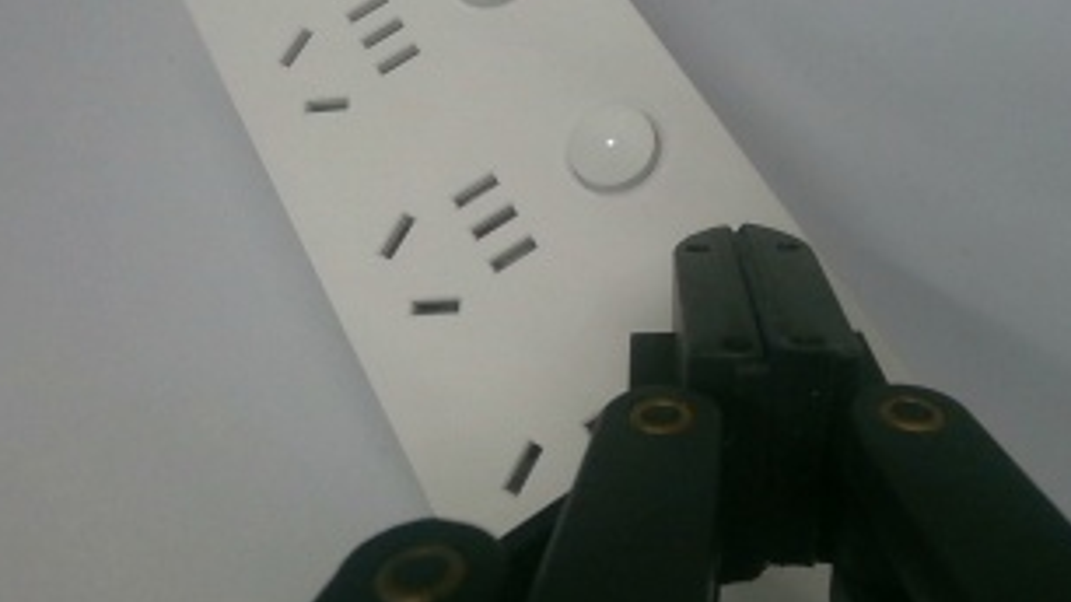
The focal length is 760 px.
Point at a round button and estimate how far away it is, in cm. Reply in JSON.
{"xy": [614, 138], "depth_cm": 11.8}
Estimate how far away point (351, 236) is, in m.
0.12
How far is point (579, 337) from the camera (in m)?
0.11
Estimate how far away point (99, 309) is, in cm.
15.5
